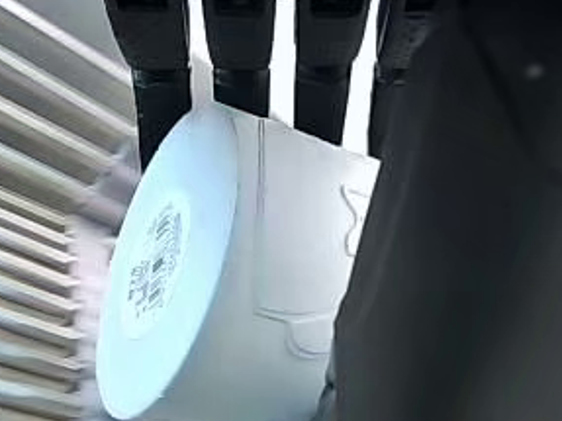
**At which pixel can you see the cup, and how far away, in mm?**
(216, 273), 96 millimeters

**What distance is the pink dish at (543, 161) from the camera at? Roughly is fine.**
This image doesn't seem to have a pink dish in it.

